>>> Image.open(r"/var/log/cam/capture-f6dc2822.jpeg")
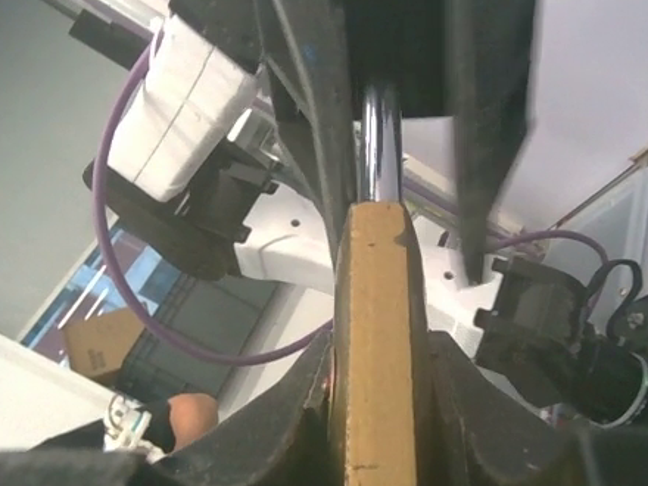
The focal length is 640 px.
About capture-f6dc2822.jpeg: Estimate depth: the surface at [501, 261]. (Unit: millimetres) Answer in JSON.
{"answer_mm": 461}
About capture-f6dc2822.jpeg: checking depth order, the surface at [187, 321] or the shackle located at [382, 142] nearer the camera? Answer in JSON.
{"answer": "shackle located at [382, 142]"}
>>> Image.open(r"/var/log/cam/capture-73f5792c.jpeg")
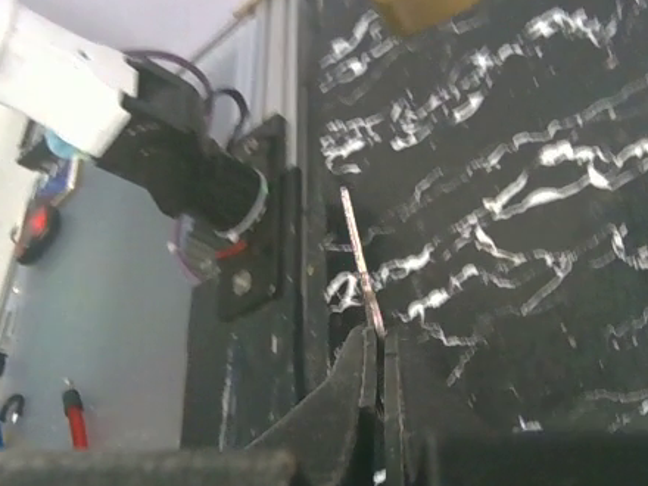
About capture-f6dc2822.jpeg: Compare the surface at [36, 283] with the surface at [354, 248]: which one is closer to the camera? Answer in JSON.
{"answer": "surface at [354, 248]"}
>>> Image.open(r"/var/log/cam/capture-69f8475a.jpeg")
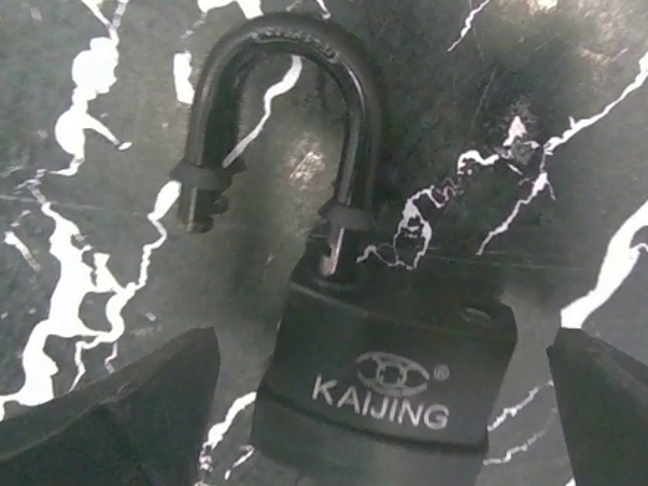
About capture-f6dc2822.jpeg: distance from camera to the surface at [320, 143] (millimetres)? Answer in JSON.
{"answer_mm": 140}
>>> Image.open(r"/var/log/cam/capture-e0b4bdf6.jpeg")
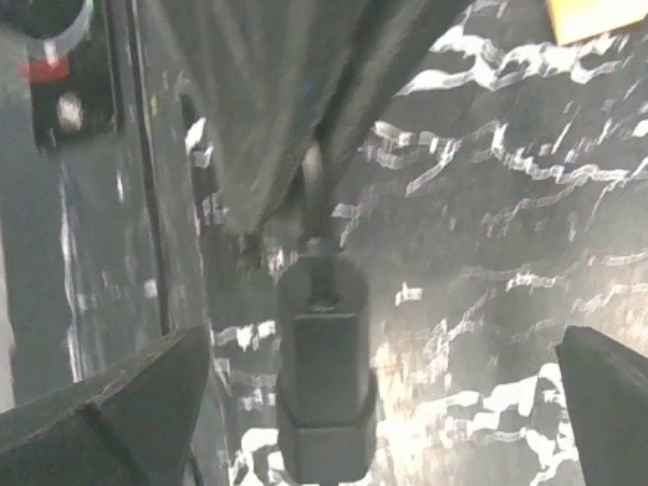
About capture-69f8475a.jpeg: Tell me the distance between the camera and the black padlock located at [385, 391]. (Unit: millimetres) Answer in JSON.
{"answer_mm": 140}
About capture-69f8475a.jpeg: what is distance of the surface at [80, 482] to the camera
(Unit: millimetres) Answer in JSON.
{"answer_mm": 86}
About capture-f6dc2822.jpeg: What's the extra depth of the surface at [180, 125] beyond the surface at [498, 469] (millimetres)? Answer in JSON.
{"answer_mm": 327}
